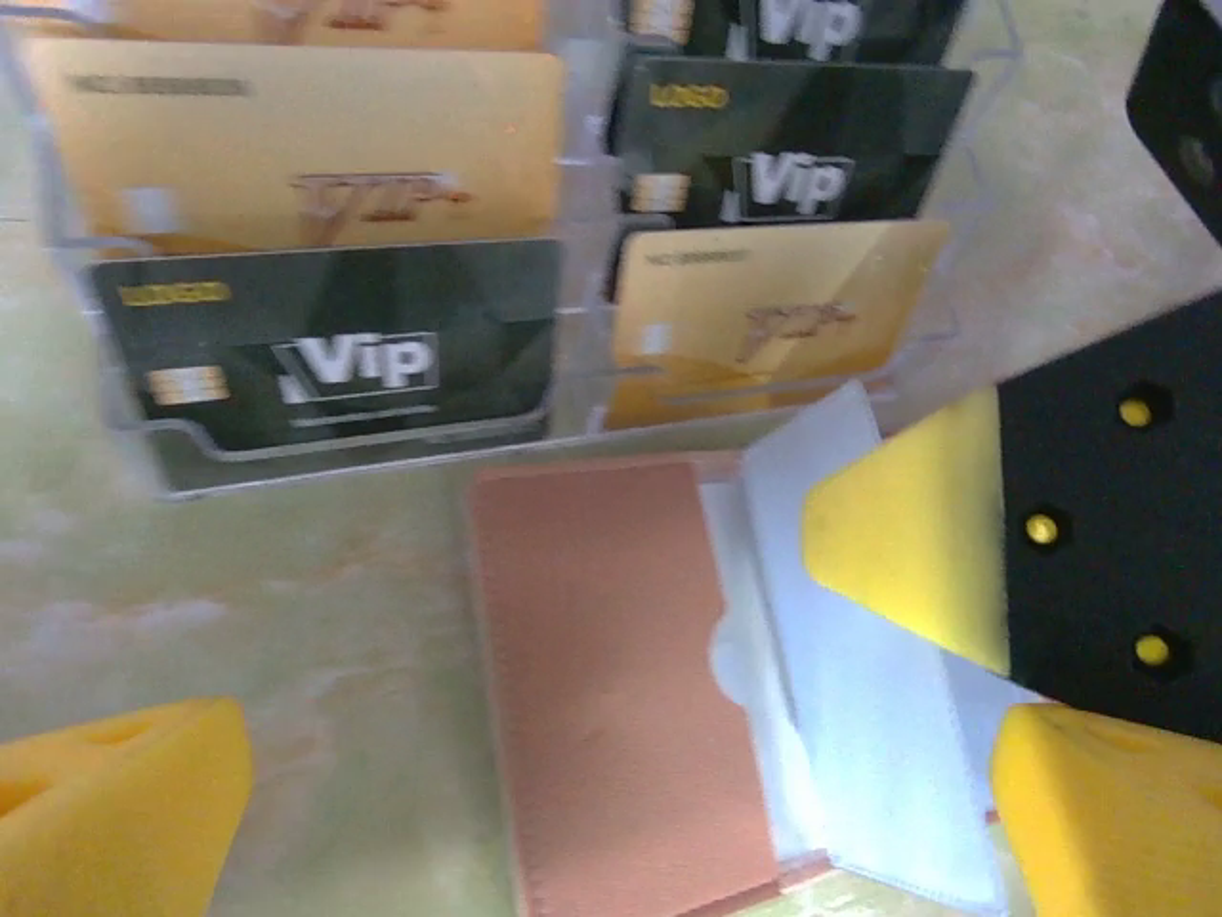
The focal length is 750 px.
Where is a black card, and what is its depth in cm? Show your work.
Position in the image: (270, 348)
Edges: (125, 359), (550, 336)
Apparent span = √((550 − 125)² + (359 − 336)²) = 426 px
Real span ≈ 8.3 cm
Depth = focal length × real span / apparent span = 750 × 8.3 / 426 = 14.6 cm
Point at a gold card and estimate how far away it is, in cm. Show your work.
Position in the image: (197, 148)
Edges: (61, 144), (555, 159)
Apparent span = √((555 − 61)² + (159 − 144)²) = 494 px
Real span ≈ 8.4 cm
Depth = focal length × real span / apparent span = 750 × 8.4 / 494 = 12.8 cm
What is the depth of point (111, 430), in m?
0.165
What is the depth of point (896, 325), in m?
0.204
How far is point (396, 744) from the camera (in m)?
0.161
